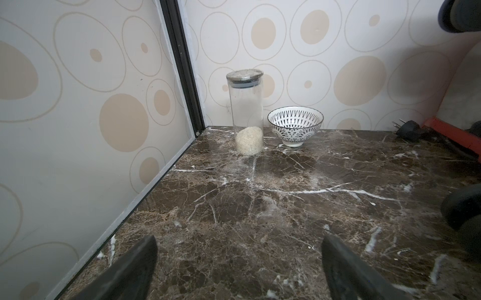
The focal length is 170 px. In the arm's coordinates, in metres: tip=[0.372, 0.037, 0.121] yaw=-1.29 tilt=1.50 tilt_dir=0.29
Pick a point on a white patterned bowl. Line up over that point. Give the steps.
White patterned bowl: at (294, 122)
Where the gripper would land: below the picture
Gap right in the picture ≈ 0.131 m
Gap up in the picture ≈ 0.329 m
Picture right, in the arm's axes = (cos(yaw), sin(yaw)) = (cos(-1.29), sin(-1.29)) = (0.277, -0.961)
Picture up, in the arm's axes = (-sin(yaw), cos(yaw)) = (0.961, 0.277)
Move = gap right × picture right + gap up × picture up = 0.131 × (0.277, -0.961) + 0.329 × (0.961, 0.277) = (0.352, -0.035) m
Goal = tip + move = (0.372, 0.037) + (0.352, -0.035) = (0.724, 0.002) m
Length of the move = √(0.352² + (-0.035)²) = 0.354 m
Lined up before the move (within 0.02 m)? 0.354 ≥ 0.02, so no
